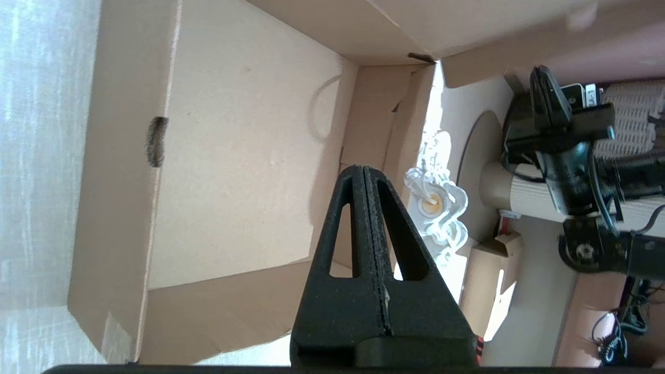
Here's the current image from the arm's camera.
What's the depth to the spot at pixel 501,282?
Roughly 0.89 meters.
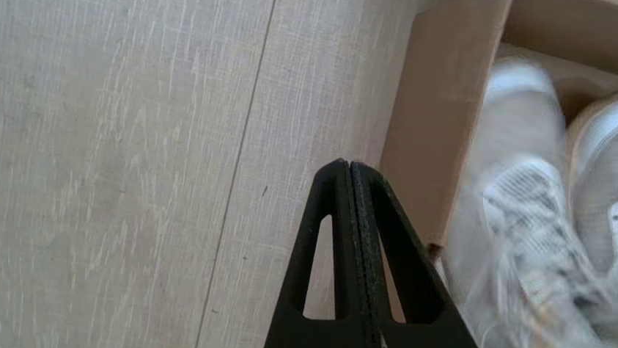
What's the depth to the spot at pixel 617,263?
Roughly 0.30 meters.
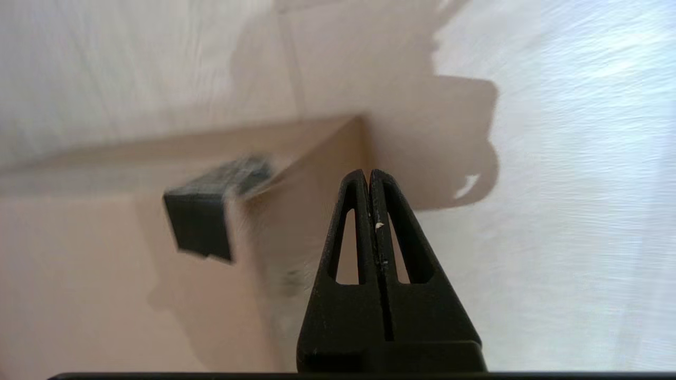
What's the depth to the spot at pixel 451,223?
Roughly 0.27 meters.
